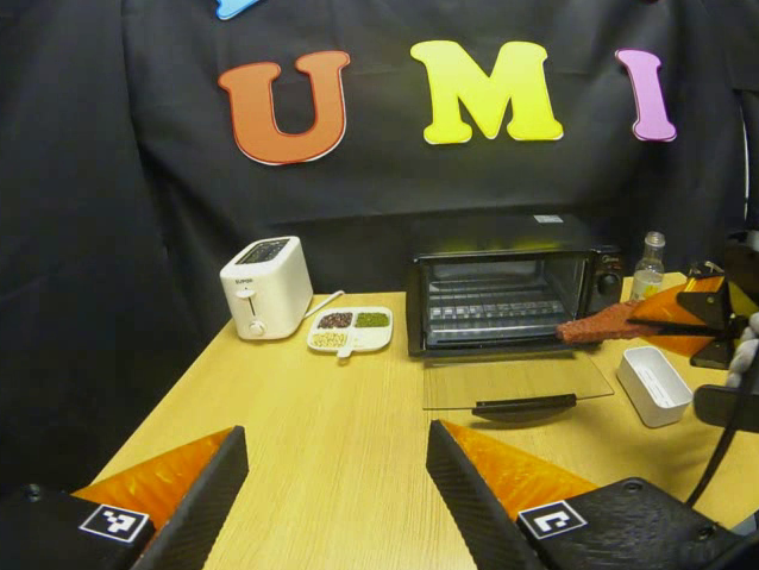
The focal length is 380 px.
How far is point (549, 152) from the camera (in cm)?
74.0
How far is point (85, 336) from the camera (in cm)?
70.6
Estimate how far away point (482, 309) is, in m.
0.62
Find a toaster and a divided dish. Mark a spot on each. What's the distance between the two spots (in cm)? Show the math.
Toaster: at (265, 286), depth ≈ 63.2 cm
Divided dish: at (351, 329), depth ≈ 67.3 cm
Offset across the image ≈ 17.1 cm
Depth offset = 67.3 - 63.2 = 4.1 cm
Distance = √(offset across the image² + depth offset²) = √(17.1² + 4.1²) = 17.6 cm
